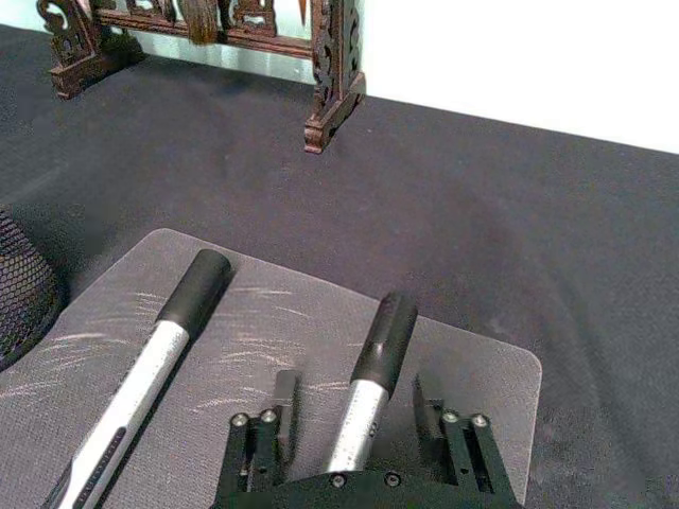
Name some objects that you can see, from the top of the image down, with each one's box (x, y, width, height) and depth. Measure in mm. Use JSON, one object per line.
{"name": "brown wooden brush stand", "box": [37, 0, 328, 154], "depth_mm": 384}
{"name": "gray mat", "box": [0, 229, 541, 280], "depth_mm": 212}
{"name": "silver black marker pen", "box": [42, 249, 190, 260], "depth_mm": 194}
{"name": "silver black marker pen", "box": [324, 293, 94, 180], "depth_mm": 168}

